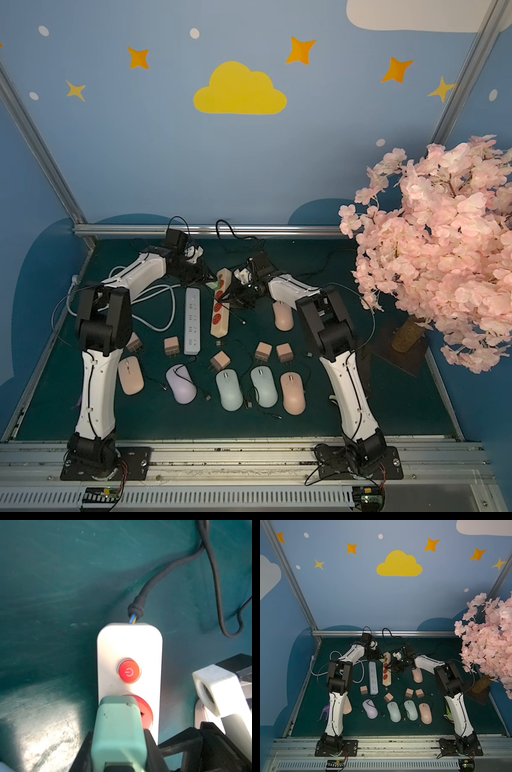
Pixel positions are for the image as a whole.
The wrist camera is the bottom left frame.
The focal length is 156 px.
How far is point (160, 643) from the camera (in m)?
0.11
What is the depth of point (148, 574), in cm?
15.9
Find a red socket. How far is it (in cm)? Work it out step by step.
Pixel: (148, 713)
Edge pixels: (133, 694), (151, 726)
Size in the image = sqrt((151 - 133)^2 + (726 - 694)^2) = 37 px
Physical size: about 2.4 cm
Distance = focal length * physical size / size in the image = 156 * 2.4 / 37 = 10.1 cm
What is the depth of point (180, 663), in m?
0.22
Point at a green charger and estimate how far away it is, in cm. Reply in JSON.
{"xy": [118, 717], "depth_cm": 8.3}
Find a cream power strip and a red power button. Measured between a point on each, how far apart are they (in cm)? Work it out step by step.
Cream power strip: pixel (129, 643), depth: about 10.7 cm
Red power button: pixel (129, 670), depth: about 10.5 cm
Gap across the image: about 1.7 cm
Depth gap = 10.7 - 10.5 = 0.2 cm
Distance = sqrt(gap across the image^2 + depth gap^2) = sqrt(1.7^2 + 0.2^2) = 1.7 cm
